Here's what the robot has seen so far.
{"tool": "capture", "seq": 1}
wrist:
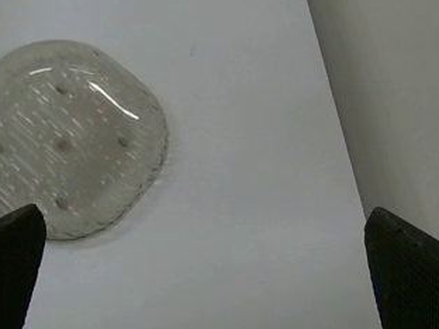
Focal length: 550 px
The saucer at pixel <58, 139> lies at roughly 40.8 centimeters from the camera.
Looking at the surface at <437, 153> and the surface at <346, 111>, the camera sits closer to the surface at <437, 153>.
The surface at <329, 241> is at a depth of 44.1 centimeters.
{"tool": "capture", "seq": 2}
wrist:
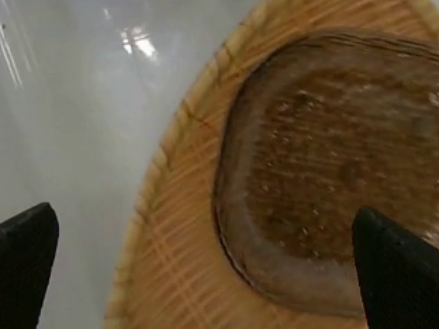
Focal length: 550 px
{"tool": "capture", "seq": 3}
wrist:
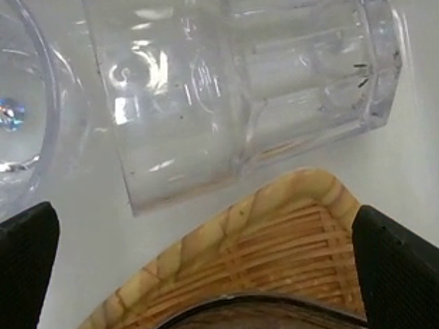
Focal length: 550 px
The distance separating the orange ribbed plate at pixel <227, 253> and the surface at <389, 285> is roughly 8.5 centimeters.
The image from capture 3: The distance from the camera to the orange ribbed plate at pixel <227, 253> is 19.6 centimeters.
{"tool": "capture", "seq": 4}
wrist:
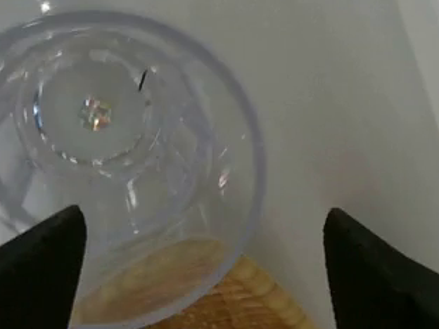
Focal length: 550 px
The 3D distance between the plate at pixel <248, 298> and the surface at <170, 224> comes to 4.6 centimeters.
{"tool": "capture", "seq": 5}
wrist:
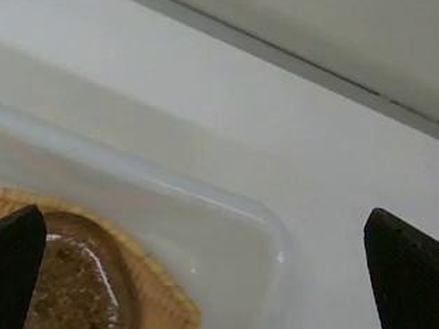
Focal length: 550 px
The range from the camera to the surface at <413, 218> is 60.9 centimeters.
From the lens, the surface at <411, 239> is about 11.6 centimeters away.
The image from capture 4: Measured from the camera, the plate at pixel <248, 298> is 22.0 centimeters away.
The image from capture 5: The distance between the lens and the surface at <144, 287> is 45.5 centimeters.
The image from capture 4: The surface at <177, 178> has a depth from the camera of 23.2 centimeters.
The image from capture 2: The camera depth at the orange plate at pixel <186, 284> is 24.8 centimeters.
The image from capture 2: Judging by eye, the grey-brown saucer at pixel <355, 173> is 27.1 centimeters from the camera.
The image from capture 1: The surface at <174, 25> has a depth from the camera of 46.1 centimeters.
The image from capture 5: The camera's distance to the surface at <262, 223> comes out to 40.2 centimeters.
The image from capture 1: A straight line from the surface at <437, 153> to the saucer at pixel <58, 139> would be 27.9 centimeters long.
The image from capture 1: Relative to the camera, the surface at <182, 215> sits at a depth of 41.7 centimeters.
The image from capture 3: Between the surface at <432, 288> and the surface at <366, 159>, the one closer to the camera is the surface at <432, 288>.
